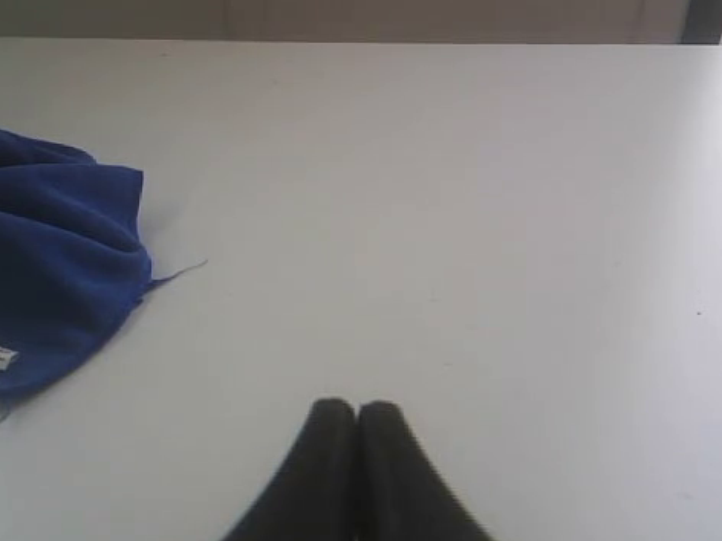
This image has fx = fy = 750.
3D dist the spot at column 340, row 540 to the spot at column 696, row 540: 246 millimeters
the spot at column 693, row 531 range from camera: 287 millimeters
the spot at column 696, row 540 z distance from camera: 283 millimeters
depth at the spot at column 430, row 222: 463 millimeters
Distance (the spot at column 430, row 222, the spot at column 305, row 57): 302 millimeters
